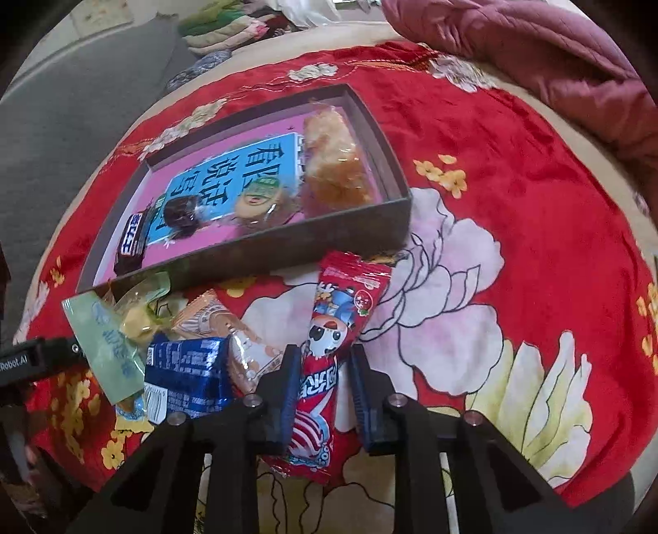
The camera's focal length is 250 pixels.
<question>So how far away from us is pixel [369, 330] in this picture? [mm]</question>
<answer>122 mm</answer>
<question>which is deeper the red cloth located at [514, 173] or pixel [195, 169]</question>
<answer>pixel [195, 169]</answer>
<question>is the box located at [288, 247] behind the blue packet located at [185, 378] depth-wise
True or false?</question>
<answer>true</answer>
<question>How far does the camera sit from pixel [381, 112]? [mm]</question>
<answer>225 mm</answer>
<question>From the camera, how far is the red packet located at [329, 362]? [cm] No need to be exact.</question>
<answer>11 cm</answer>
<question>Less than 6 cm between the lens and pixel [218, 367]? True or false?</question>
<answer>false</answer>
